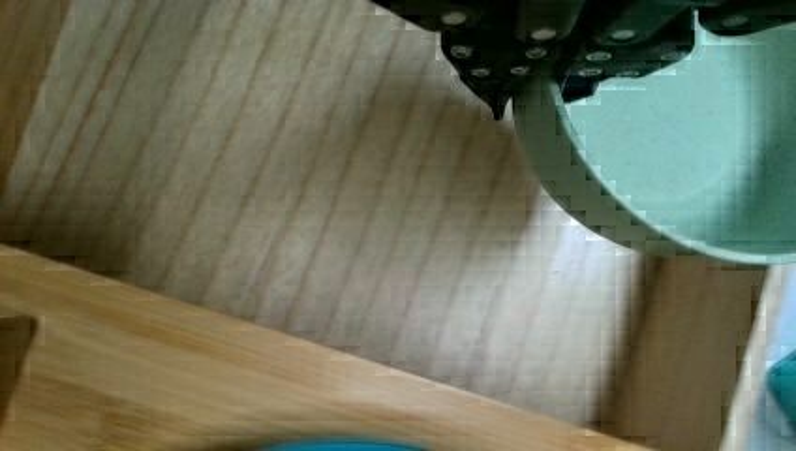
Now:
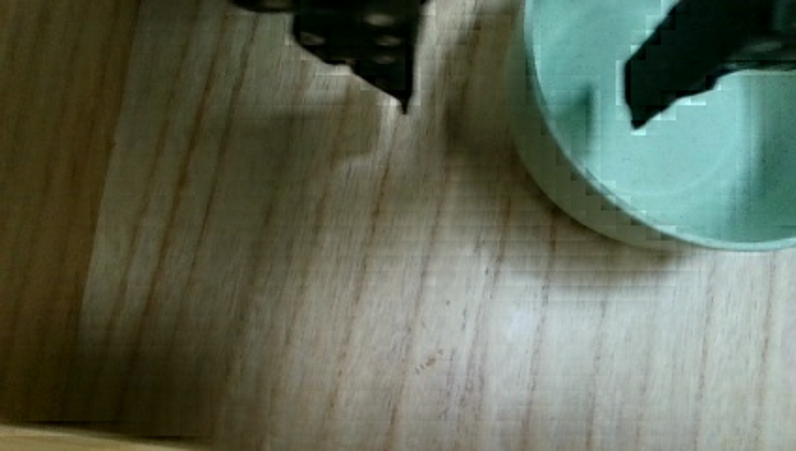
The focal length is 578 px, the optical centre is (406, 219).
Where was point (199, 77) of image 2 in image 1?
[113, 42]
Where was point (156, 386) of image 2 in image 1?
[50, 242]
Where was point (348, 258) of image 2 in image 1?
[193, 184]
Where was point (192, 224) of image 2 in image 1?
[91, 141]
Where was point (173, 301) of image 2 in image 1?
[69, 190]
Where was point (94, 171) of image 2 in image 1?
[29, 94]
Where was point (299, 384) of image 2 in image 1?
[145, 258]
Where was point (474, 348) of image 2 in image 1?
[266, 258]
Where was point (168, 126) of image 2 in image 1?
[85, 72]
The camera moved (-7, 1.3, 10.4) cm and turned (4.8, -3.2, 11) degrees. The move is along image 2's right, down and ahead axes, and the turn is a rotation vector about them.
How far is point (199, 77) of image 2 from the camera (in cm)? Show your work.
Match in image 1: (113, 42)
Lens distortion: small
Without the rotation = (113, 42) rotated by (-4.8, 3.2, -11) degrees = (135, 150)
Shift in y = 150 - 77 = 73 px
Pixels from centre = 150 - 219 = -69 px
Depth = (focal length * move down - pixels from centre * move ahead) / shift = (578 * 1.3 - (-69) * 10.4) / 73 = (751.4 - (-717.6)) / 73 = 1469 / 73 = 20.1 cm
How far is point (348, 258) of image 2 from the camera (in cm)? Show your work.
Match in image 1: (193, 184)
Lens distortion: small
Without the rotation = (193, 184) rotated by (-4.8, 3.2, -11) degrees = (230, 270)
Shift in x = 230 - 348 = -118 px
Pixels from centre = 230 - 406 = -176 px
Depth = (focal length * move right - pixels from centre * move ahead) / shift = (578 * (-7) - (-176) * 10.4) / (-118) = (-4046 - (-1830.4)) / (-118) = -2215.6 / (-118) = 18.8 cm
